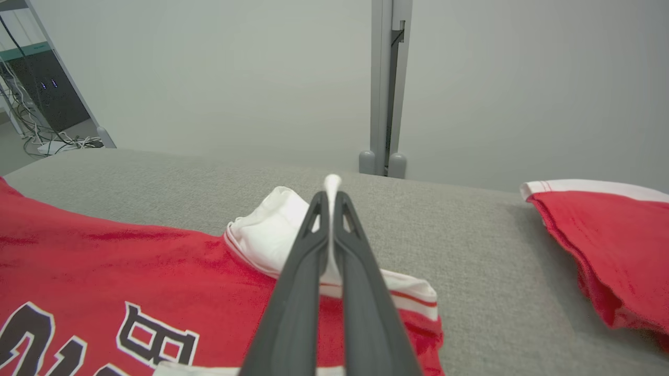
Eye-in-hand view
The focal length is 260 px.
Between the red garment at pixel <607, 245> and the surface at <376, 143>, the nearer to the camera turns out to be the red garment at pixel <607, 245>.
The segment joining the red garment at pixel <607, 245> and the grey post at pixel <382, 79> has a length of 0.446 metres.
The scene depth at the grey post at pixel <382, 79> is 0.517 metres.
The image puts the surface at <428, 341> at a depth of 0.146 metres.
